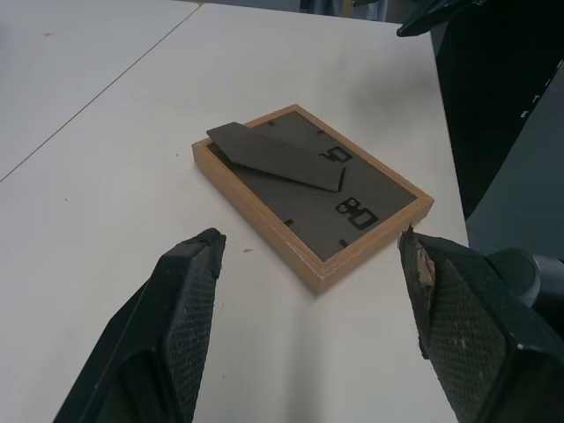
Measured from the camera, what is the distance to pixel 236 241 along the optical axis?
0.830ft

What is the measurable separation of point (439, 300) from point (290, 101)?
0.341 m

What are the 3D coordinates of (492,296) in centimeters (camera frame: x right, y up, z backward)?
(4.0, -1.6, -6.5)

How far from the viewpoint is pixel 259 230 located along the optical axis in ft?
0.809

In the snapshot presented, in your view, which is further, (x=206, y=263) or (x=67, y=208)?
(x=67, y=208)

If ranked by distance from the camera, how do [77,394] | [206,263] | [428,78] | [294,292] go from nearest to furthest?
[77,394]
[206,263]
[294,292]
[428,78]

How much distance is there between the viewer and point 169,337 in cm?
6.2

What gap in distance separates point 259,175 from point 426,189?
149 millimetres

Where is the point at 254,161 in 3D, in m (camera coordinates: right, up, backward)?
(-0.020, 0.040, -0.263)

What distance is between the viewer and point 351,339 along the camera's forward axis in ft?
0.671

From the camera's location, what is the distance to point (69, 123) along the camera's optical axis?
33.9cm

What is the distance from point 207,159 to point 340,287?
0.140m

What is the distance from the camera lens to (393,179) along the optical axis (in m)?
0.268

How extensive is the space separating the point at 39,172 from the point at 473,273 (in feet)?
1.088

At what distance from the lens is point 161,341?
60 millimetres

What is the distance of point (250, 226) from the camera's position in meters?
0.263

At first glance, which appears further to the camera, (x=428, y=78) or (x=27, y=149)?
(x=428, y=78)

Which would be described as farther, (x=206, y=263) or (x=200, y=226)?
(x=200, y=226)

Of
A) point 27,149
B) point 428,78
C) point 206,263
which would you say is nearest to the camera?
point 206,263

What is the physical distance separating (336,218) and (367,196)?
3.5 centimetres

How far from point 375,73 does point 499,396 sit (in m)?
0.446

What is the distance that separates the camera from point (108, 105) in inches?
14.34

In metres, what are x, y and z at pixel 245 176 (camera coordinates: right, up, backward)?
(-0.027, 0.028, -0.261)
